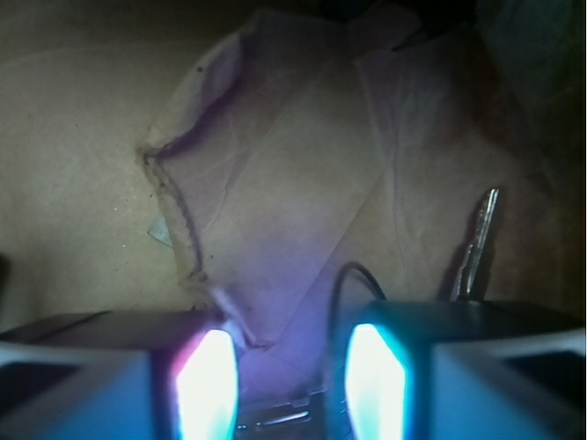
**Question:** Now find how far point (321, 64) is from point (382, 122). Answer in millimeters.
**Answer:** It's about 20 millimetres.

**Question:** Now find how far point (350, 357) is from point (339, 398). Answer in millimeters.
**Answer:** It's about 10 millimetres.

**Question:** Now find how far point (256, 236) is from point (350, 169). Answer in millimeters.
**Answer:** It's about 28 millimetres.

